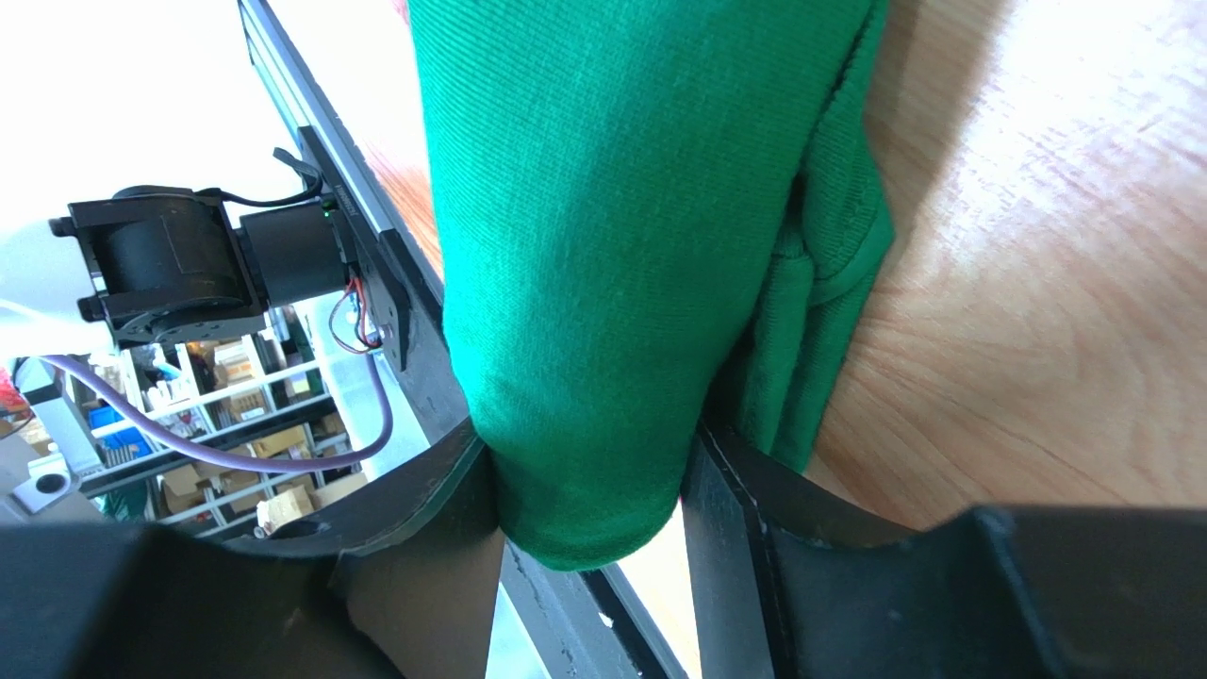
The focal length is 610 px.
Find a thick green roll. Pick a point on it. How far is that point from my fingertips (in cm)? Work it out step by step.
Where the fingertips would meet: pixel (593, 407), depth ≈ 14.9 cm
Thick green roll: pixel (610, 255), depth ≈ 9.1 cm
Forward = object depth − fingertip depth = 9.1 − 14.9 = -5.8 cm
Right of the fingertips ≈ 0.3 cm
Down from the fingertips ≈ -2.9 cm
Distance = √(forward² + right² + down²) = √((-5.8)² + 0.3² + (-2.9)²) = 6.5 cm
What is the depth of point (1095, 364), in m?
0.08
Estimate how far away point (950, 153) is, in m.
0.09
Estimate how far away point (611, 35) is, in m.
0.08
